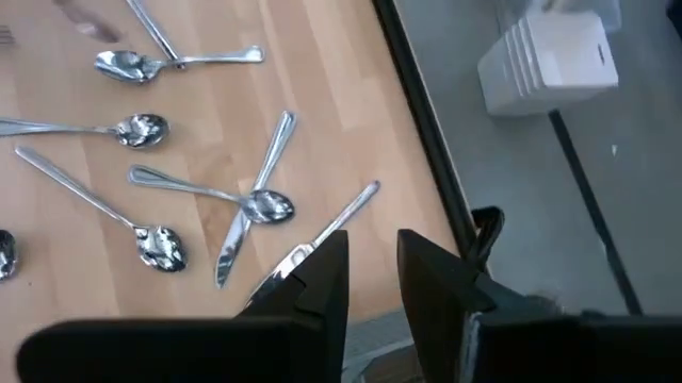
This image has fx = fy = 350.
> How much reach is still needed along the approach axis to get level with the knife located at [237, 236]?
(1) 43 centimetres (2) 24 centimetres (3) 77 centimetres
2
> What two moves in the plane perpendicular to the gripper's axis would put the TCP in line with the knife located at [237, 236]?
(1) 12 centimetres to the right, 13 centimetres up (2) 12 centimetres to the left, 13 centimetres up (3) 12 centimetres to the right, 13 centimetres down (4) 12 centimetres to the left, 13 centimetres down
4
